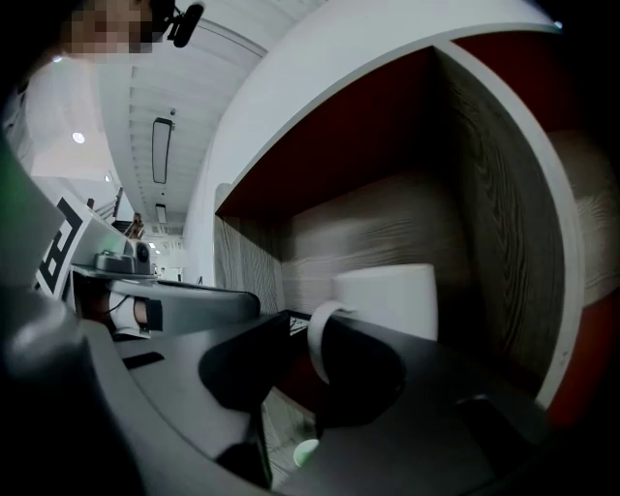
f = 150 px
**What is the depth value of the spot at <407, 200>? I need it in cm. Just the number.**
15.1

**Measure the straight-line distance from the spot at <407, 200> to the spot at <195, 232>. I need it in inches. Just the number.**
74.8

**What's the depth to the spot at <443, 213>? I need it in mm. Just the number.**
125

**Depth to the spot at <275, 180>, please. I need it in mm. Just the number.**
154

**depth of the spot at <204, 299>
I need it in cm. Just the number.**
7.8

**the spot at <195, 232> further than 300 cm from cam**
no

